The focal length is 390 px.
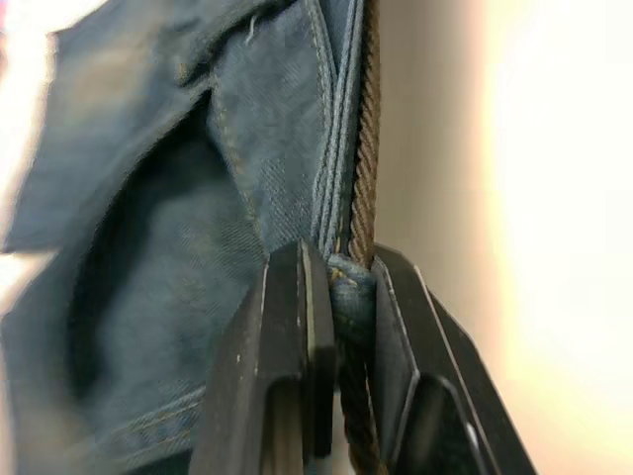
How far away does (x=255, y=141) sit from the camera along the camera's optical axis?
12.4 cm

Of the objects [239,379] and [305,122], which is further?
[305,122]

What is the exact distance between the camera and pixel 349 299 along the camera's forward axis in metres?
0.075

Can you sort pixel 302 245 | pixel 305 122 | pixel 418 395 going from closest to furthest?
pixel 418 395 → pixel 302 245 → pixel 305 122

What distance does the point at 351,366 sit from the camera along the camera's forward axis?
0.075m

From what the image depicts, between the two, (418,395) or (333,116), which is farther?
(333,116)

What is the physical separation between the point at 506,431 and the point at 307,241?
0.048 metres

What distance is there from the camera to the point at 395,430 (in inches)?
2.47

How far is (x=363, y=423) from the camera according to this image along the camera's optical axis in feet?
0.242

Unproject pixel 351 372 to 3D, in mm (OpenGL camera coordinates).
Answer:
(7, -26, -75)

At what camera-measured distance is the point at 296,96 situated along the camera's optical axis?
0.390 feet

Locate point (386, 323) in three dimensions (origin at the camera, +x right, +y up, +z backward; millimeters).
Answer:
(13, -15, -69)

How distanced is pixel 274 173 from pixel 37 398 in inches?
5.43

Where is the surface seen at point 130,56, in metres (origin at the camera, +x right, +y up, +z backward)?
(-0.108, 0.105, -0.226)

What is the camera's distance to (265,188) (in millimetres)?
115

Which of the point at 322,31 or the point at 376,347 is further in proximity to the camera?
the point at 322,31

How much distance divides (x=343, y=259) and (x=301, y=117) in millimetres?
55

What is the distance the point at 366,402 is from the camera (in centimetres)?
7.5

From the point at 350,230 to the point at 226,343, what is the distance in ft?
0.117

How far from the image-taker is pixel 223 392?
6.0cm

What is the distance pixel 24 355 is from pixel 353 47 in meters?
0.178

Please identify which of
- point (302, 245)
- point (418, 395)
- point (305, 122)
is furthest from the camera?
point (305, 122)
